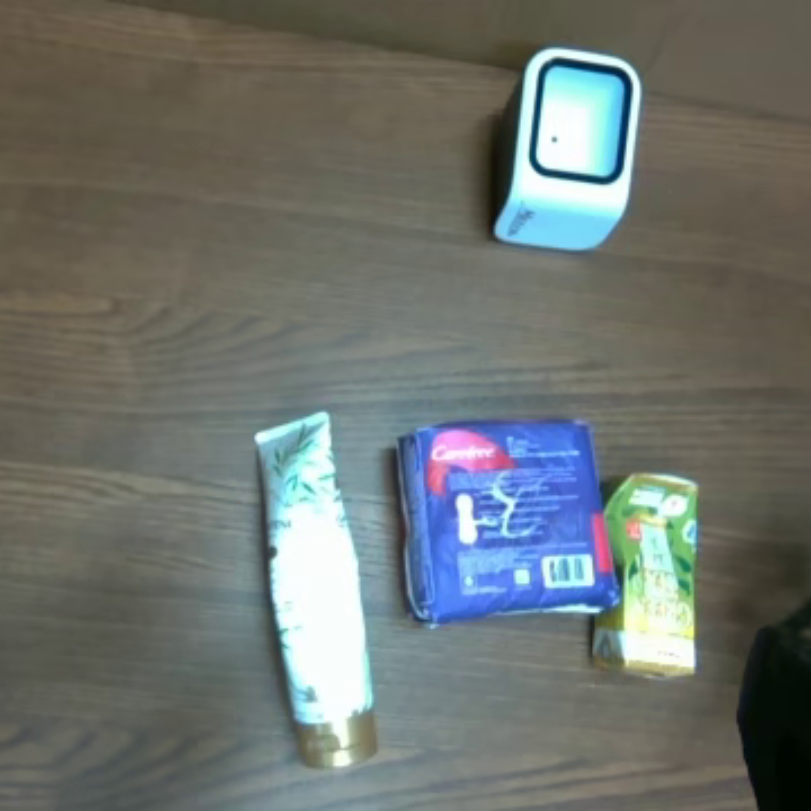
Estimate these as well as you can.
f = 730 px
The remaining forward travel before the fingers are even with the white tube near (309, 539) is 297 mm.
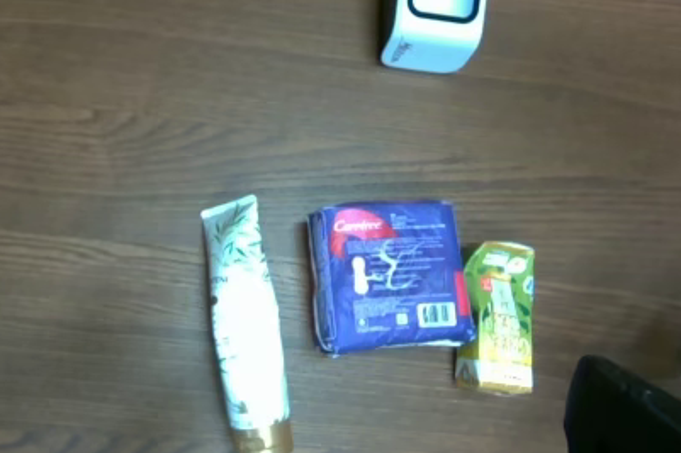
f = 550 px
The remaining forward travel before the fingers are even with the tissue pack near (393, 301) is 300 mm.
